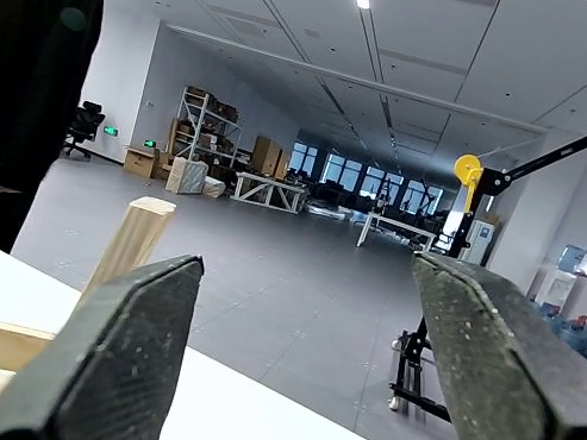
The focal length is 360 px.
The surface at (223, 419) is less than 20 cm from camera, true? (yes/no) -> no
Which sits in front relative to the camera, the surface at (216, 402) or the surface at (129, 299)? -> the surface at (129, 299)
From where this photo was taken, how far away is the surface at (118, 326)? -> 6.2 cm
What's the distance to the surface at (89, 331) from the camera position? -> 5.9 cm
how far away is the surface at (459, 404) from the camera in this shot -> 7.3 cm
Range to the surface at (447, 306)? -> 8.0 cm
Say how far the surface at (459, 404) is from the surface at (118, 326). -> 6.9 cm
